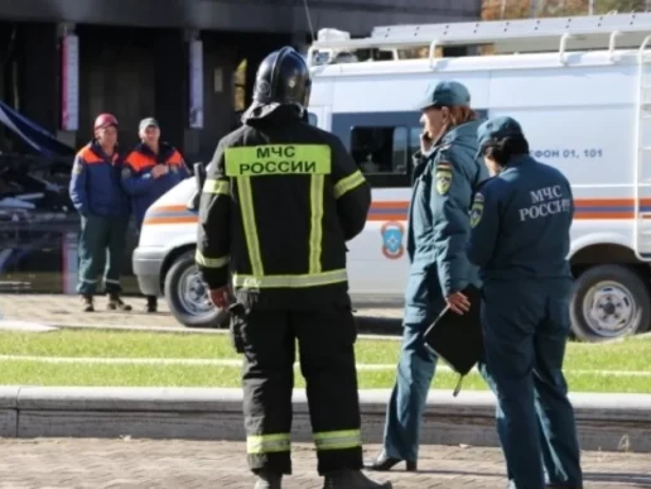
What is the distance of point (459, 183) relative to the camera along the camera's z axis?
8006mm

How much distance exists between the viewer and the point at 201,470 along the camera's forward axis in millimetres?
8467

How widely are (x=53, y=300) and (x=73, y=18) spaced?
986 inches

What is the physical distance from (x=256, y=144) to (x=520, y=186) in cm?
110

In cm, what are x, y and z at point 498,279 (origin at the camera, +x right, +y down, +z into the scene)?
(72, 15, 749)

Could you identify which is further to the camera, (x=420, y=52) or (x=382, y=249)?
(x=420, y=52)

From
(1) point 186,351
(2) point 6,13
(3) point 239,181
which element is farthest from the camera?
(2) point 6,13

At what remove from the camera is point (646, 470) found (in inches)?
332

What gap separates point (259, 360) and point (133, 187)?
8.99 m

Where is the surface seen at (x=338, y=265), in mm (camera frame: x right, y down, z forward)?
(55, 89, 7440)

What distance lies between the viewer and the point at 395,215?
48.0 feet

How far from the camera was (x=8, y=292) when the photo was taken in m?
18.7

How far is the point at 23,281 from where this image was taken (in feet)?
66.6

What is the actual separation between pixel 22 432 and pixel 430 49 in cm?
654

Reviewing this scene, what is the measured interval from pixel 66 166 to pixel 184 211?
22276mm

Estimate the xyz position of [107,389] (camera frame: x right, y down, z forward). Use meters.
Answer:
(-1.16, 0.77, 9.49)

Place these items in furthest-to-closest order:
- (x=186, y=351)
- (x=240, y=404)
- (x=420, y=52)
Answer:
(x=420, y=52) → (x=186, y=351) → (x=240, y=404)

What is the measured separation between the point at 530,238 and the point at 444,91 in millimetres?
1017

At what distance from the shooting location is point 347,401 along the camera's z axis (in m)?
7.41

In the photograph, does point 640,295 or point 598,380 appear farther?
point 640,295

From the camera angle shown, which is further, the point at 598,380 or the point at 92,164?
the point at 92,164

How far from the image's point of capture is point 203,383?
10.3m

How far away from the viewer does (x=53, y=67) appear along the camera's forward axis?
42038mm
